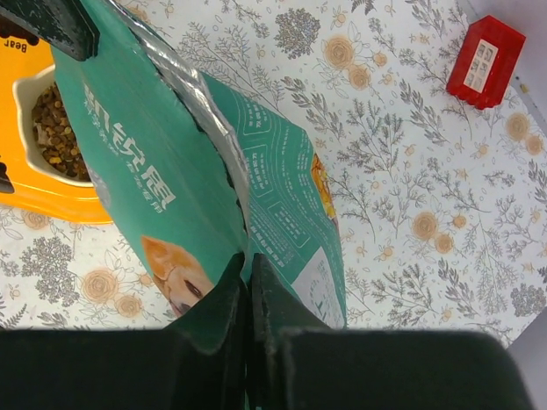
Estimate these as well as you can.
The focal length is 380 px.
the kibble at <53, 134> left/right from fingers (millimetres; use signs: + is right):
-202
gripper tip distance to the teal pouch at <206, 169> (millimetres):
42
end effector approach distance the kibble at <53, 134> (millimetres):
227
